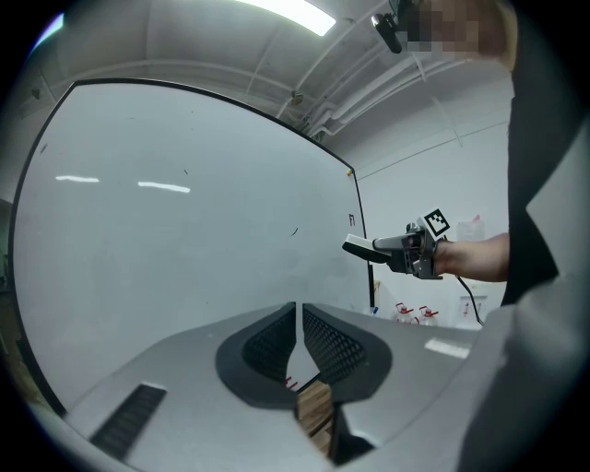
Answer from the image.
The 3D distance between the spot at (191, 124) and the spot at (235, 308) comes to 42 centimeters.
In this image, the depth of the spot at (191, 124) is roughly 22 centimeters.
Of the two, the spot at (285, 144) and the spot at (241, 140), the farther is the spot at (285, 144).
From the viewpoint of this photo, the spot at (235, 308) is 25 centimeters away.
